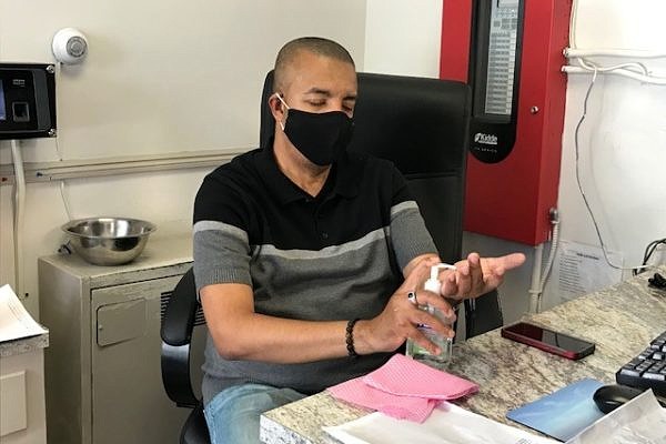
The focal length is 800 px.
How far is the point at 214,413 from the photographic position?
1.53 metres

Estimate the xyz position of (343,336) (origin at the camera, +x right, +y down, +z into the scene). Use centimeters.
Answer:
(2, 19, 135)

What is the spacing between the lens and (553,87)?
2326 mm

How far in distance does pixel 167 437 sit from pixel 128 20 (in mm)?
1235

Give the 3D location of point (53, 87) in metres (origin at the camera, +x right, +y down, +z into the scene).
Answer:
(-0.74, -0.36, 2.13)

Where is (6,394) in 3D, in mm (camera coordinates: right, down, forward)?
(-714, 377, 1757)

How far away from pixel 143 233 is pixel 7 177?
0.40 meters

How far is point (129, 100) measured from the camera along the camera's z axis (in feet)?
7.85

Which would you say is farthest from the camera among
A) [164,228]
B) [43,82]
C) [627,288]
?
[164,228]

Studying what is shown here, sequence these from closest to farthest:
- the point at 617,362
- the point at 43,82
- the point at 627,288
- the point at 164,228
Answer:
the point at 617,362
the point at 627,288
the point at 43,82
the point at 164,228

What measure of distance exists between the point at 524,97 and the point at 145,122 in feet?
3.71

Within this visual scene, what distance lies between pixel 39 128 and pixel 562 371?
1.50m

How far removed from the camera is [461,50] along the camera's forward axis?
8.15 ft

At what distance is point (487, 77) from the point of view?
96.5 inches

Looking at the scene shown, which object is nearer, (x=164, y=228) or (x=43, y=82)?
(x=43, y=82)

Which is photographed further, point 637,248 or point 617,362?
point 637,248

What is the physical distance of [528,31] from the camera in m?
2.30

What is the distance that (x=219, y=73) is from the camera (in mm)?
2609

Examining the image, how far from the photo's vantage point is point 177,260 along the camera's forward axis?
91.2 inches

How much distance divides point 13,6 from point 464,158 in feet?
4.11

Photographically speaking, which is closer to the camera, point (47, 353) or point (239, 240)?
point (239, 240)

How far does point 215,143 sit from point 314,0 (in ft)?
2.10

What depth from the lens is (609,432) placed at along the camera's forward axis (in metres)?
0.99
